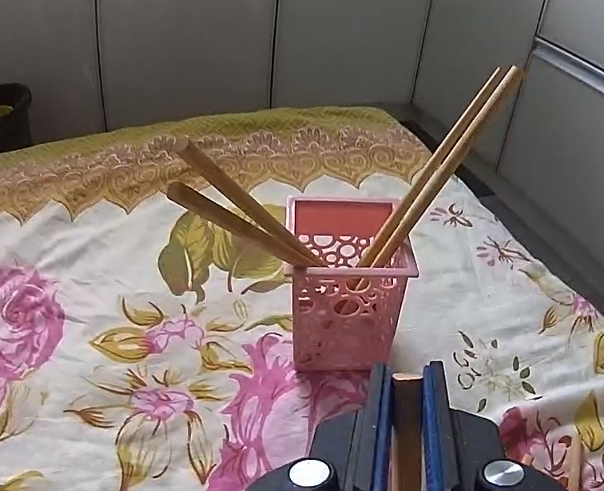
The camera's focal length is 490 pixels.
How far are point (117, 1) and point (422, 109) from each other?
[A] 409 mm
[B] 830 mm
[C] 202 mm
[D] 100 mm
[B]
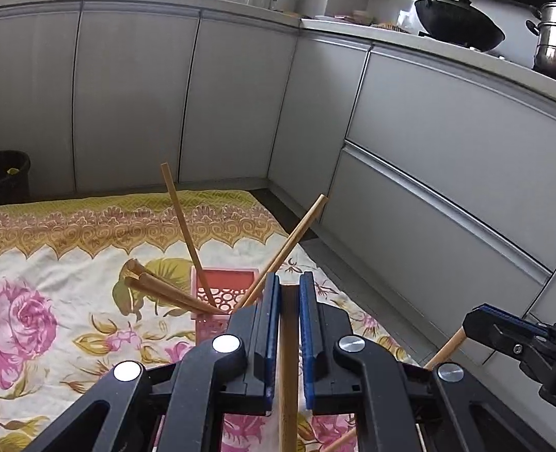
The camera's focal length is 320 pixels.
How far are point (319, 149) and point (463, 183) from each other?
[A] 539 mm
[B] 260 mm
[C] 375 mm
[A]
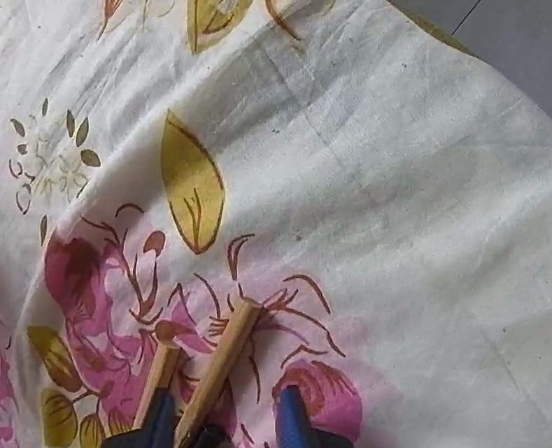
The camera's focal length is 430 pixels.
How far are point (266, 104) and point (315, 0) from each other?
[A] 9 mm
[B] 20 mm
[C] 44 mm
[C]
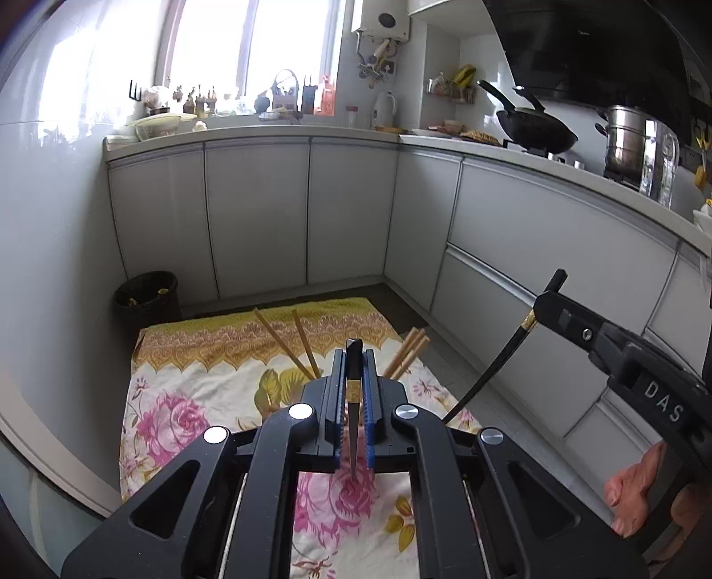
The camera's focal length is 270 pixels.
How far are point (537, 316) and point (224, 207) from each other?
[A] 373 mm
[B] 1026 mm
[C] 619 mm
[B]
